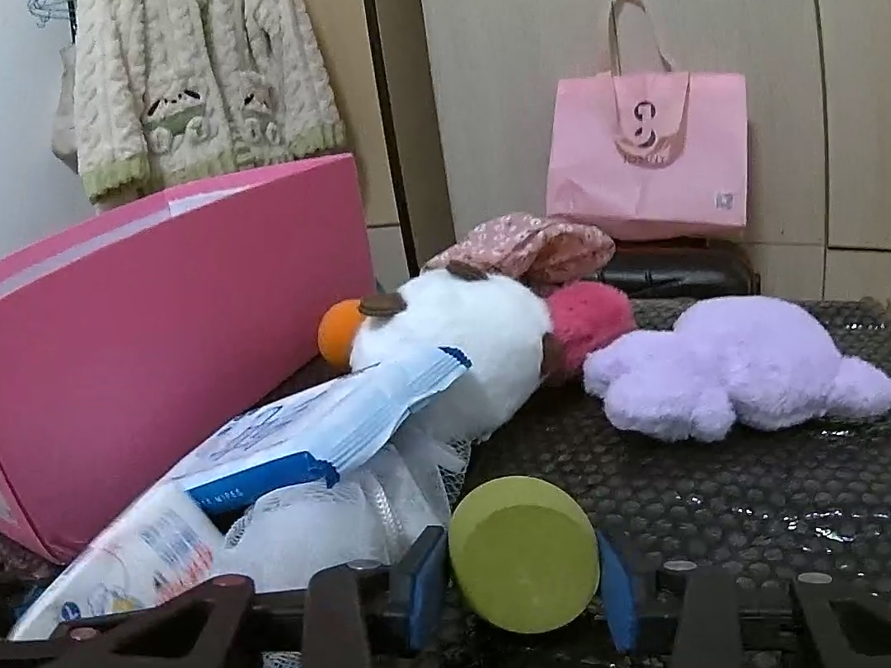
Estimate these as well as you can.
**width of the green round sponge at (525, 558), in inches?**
1.3

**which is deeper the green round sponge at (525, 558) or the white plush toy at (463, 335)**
white plush toy

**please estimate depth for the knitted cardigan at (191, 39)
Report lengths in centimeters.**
85.8

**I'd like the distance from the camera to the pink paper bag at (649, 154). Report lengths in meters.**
0.875

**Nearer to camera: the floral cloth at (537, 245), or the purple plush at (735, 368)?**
purple plush

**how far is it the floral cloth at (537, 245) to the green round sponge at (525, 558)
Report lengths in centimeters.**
17.2

